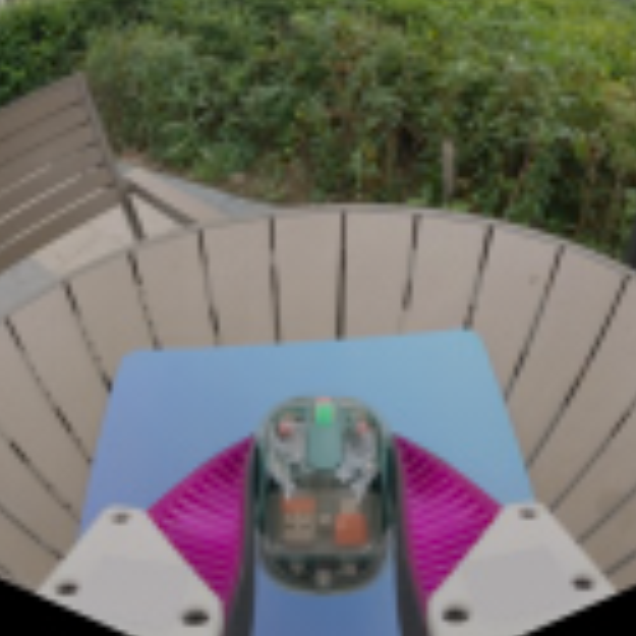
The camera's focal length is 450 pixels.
Prompt: distance from point x=160, y=282 to point x=134, y=251, in millimetres? Roughly is fine. Don't use digits.
Response: Sixty-three millimetres

Prompt: distance from point x=470, y=435 to point x=414, y=226, in millimetres? Roughly is fine. Don't use digits.
Response: Two hundred twenty-five millimetres

Prompt: distance from point x=429, y=236 to point x=445, y=328, in millimetres? Roughly is fine. Don't use digits.
Response: One hundred twelve millimetres

Prompt: I want to know how far point x=470, y=435 is from the camera. Measure in millimetres. Roughly is fine. Don't use digits.
Response: Two hundred fifty-one millimetres

Prompt: In this picture, how far from the camera is point x=119, y=134, in millimetres? Roughly is fine. Don't use digits.
Response: Two thousand one hundred seventy-six millimetres

Prompt: What distance separates point x=160, y=282 from the camera, in millimetres? Roughly is fine. Don't use digits.
Response: Three hundred seventy-seven millimetres

